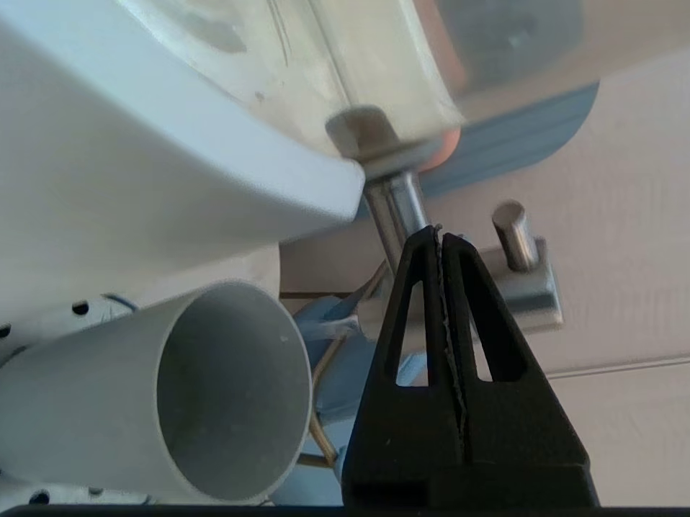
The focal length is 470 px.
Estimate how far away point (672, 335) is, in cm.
99.2
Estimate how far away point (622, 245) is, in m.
0.959
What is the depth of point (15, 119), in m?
0.062
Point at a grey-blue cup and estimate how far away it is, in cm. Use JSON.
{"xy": [149, 402], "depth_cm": 13.6}
